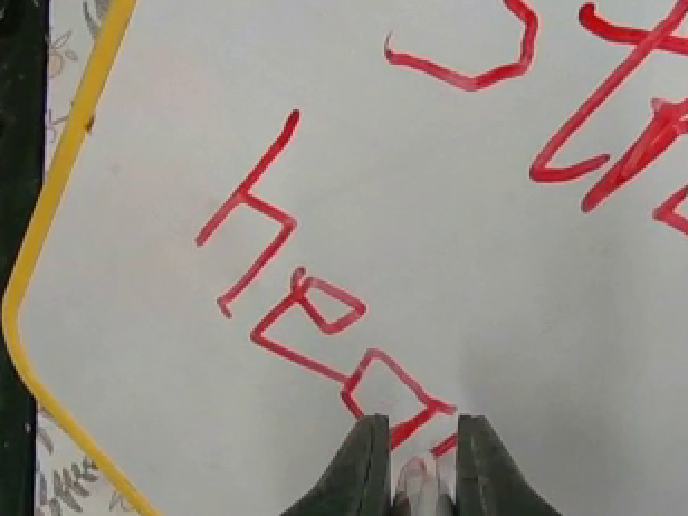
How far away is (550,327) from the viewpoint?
6.65 inches

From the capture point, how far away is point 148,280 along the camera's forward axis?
23.2 centimetres

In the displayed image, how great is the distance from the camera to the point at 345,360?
0.663ft

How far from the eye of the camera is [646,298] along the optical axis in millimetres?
156

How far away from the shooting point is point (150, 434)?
251 mm

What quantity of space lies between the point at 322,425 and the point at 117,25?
4.11 inches

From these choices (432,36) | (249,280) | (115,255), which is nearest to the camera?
(432,36)

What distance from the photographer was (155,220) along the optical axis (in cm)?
22.4

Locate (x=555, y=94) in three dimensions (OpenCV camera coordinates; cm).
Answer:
(3.8, -2.9, 15.6)

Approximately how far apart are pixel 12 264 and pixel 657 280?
0.274 m

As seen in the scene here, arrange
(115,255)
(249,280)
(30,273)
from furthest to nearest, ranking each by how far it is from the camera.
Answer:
(30,273) → (115,255) → (249,280)

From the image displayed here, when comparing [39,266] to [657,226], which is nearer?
[657,226]

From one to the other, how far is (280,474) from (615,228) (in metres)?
0.113

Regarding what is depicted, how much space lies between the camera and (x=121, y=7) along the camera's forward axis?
0.684 ft

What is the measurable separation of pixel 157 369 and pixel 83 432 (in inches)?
1.77

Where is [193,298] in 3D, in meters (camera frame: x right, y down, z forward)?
(-0.037, 0.010, 0.225)

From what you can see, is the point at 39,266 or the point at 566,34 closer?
the point at 566,34

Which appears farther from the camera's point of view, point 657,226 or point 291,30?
point 291,30

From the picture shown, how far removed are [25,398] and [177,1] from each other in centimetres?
19.9

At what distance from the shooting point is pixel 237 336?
0.720ft

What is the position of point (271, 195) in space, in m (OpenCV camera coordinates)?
(-0.016, -0.014, 0.200)

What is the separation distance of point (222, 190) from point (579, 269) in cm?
8.7

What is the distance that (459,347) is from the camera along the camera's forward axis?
0.600ft
